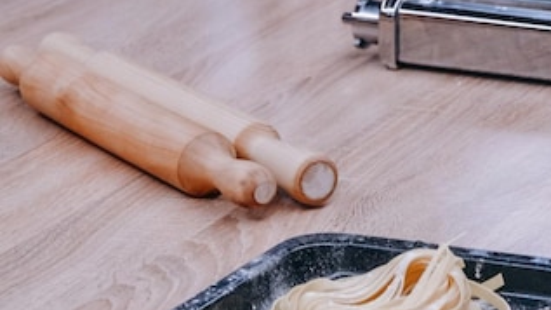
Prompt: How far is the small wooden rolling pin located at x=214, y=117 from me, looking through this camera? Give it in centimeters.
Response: 207.0 centimeters

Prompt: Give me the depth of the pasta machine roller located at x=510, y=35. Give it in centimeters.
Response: 223.7 centimeters

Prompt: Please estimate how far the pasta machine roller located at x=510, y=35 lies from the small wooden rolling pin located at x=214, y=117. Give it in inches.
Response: 11.0 inches

